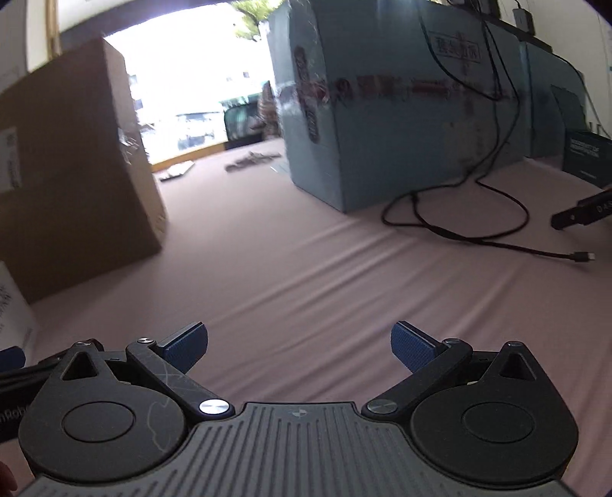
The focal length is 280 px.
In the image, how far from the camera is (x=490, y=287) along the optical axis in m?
0.185

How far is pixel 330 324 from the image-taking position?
19.0cm

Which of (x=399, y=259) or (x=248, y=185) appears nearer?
(x=399, y=259)

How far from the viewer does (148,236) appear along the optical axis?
0.319 metres

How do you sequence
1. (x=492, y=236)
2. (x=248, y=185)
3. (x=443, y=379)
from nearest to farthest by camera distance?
(x=443, y=379) < (x=492, y=236) < (x=248, y=185)

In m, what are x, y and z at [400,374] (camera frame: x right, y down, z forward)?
(0.059, 0.068, 0.146)

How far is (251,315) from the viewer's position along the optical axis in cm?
21.0

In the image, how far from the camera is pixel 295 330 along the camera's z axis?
19.1 centimetres

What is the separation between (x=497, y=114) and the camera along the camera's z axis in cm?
36.7

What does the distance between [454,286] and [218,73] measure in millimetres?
3708

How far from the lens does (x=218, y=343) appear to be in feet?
0.623

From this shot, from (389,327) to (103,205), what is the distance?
1.057 ft

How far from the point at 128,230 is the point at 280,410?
327 mm

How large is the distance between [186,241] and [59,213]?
176mm

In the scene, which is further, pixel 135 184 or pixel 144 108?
pixel 144 108

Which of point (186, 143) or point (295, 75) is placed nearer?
point (295, 75)

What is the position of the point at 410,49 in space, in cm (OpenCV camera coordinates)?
(14.2, -26.0, 26.8)

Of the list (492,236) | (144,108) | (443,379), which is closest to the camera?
(443,379)

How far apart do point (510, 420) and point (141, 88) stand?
12.437 ft

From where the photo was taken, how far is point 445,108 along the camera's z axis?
32.6 centimetres

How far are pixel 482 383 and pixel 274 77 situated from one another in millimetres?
425

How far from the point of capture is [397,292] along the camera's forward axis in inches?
8.06

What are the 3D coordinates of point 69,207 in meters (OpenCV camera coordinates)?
(-0.271, -0.057, 0.257)
